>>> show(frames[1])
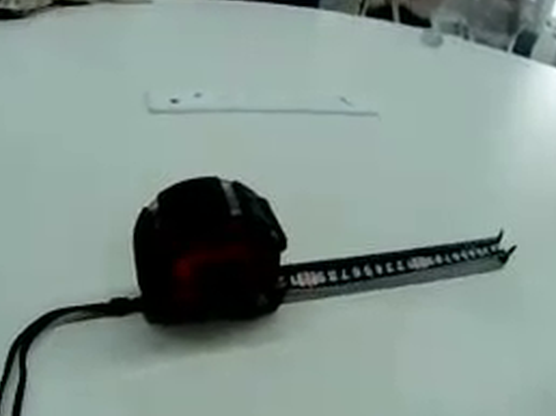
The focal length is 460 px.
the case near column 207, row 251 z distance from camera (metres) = 0.239
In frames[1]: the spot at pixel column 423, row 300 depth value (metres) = 0.329
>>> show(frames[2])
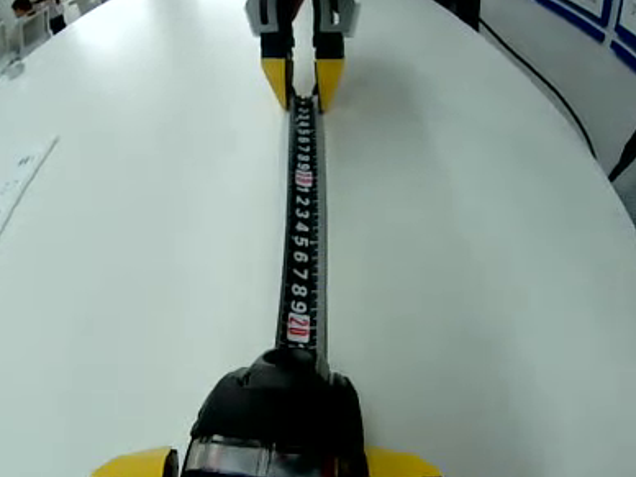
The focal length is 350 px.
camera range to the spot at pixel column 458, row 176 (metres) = 0.238
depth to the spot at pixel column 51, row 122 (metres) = 0.339
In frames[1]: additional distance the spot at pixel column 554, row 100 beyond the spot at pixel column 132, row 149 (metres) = 0.595
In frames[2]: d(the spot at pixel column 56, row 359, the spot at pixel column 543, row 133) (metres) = 0.441
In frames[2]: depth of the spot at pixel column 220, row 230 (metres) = 0.208
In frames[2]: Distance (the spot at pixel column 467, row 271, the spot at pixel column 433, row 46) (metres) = 0.368
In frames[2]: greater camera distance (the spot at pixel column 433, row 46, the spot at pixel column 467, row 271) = spot at pixel column 433, row 46
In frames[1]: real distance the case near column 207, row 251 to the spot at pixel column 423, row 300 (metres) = 0.179
